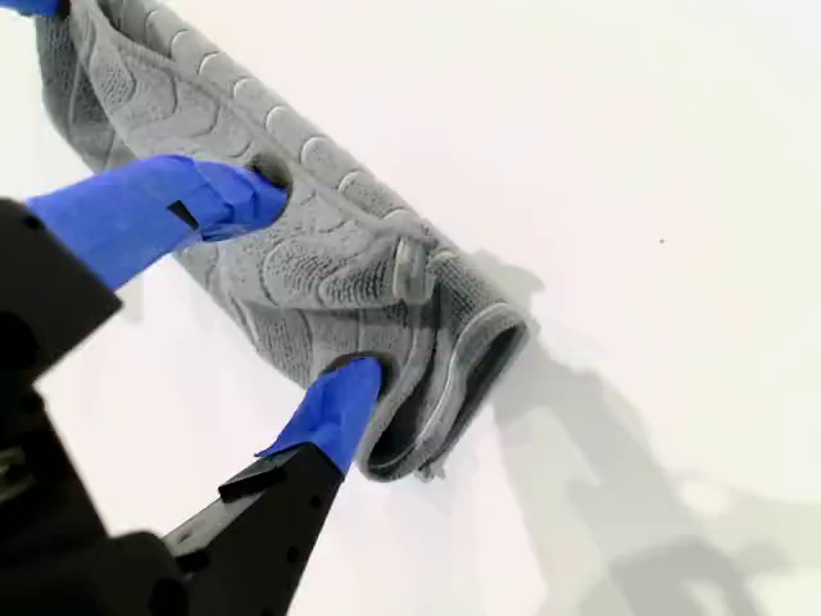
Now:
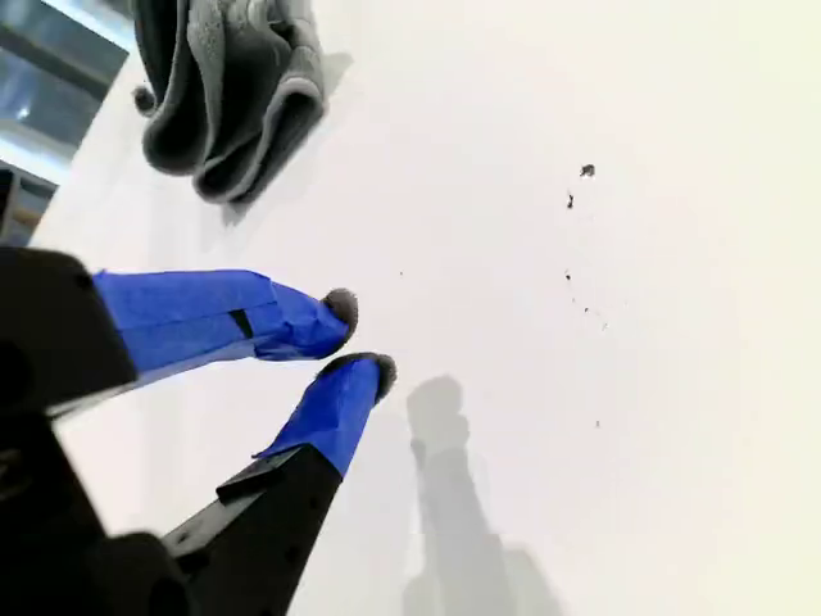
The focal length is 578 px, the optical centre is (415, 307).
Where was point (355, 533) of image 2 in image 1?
[718, 523]
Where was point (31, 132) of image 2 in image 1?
out of view
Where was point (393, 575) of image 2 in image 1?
[798, 555]
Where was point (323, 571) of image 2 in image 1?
[683, 567]
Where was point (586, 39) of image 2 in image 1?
out of view
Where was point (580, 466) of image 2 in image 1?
out of view
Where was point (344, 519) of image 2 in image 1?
[692, 512]
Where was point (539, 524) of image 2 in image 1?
out of view
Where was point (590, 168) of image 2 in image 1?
out of view
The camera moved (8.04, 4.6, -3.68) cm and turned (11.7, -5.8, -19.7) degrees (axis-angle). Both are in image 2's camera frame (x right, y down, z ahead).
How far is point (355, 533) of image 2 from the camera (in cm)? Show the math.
In image 1: (718, 523)
Lens distortion: small
Corrected for the turn = (718, 523) rotated by (-11.7, 5.8, 19.7) degrees = (709, 811)
Parallax in x = 709 - 355 = 354 px
Pixels from centre = 709 - 415 = 294 px
Depth = (focal length × move right - pixels from centre × move ahead) / parallax = (578 × 8.04 - 294 × (-3.68)) / 354 = (4647.12 - (-1081.92)) / 354 = 5729.04 / 354 = 16.2 cm
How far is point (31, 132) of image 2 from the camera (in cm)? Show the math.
In image 1: out of view, so can't triangulate
Depth ≈ 179.6 cm
